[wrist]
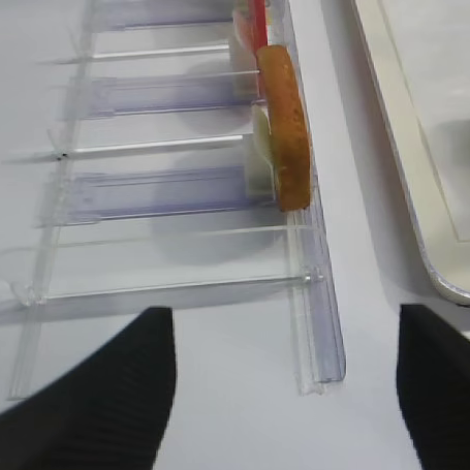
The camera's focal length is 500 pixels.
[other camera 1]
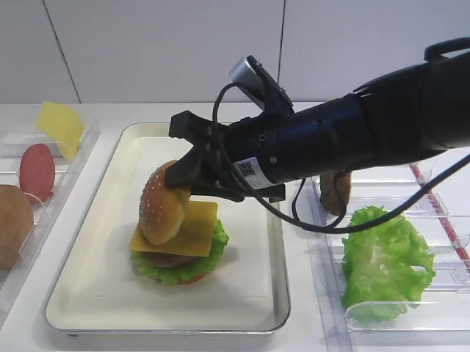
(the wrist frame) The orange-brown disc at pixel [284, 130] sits 175 mm from the gripper's fingertips.
